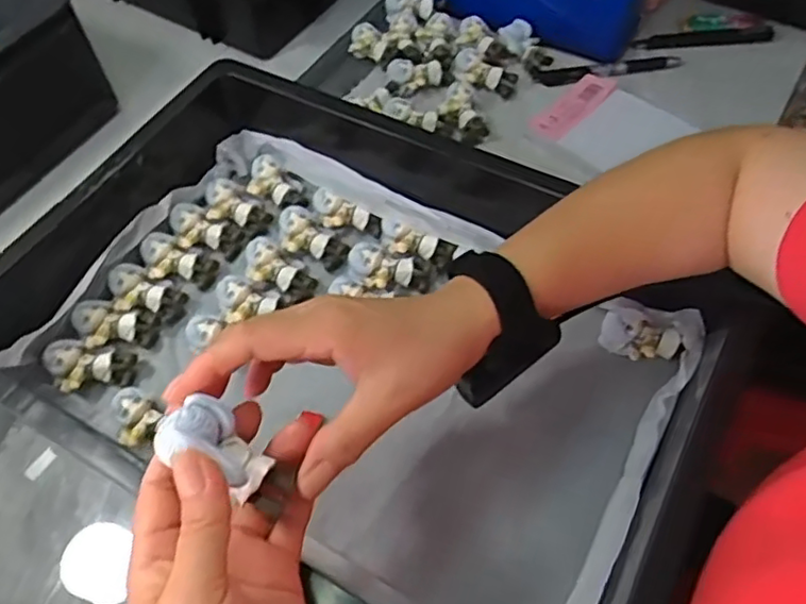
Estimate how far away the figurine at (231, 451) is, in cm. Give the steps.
Opposite edges: (161, 418), (293, 490)
True size across the view ≈ 6.4 cm
Size in pixels = √((293 - 161)² + (490 - 418)²) = 150 px
Focal length ≈ 660 px
Distance from the camera = focal length · true size / size in pixels = 660 · 6.4 / 150 = 28.2 cm
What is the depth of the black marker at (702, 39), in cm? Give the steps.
Opposite edges: (630, 44), (774, 33)
True size across the view ≈ 12.7 cm
Size in pixels = √((774 - 630)² + (44 - 33)²) = 144 px
Distance from the camera = focal length · true size / size in pixels = 660 · 12.7 / 144 = 58.2 cm
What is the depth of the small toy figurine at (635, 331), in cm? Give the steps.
Opposite edges: (602, 321), (681, 349)
True size across the view ≈ 5.6 cm
Size in pixels = √((681 - 602)² + (349 - 321)²) = 84 px
Distance from the camera = focal length · true size / size in pixels = 660 · 5.6 / 84 = 44.0 cm
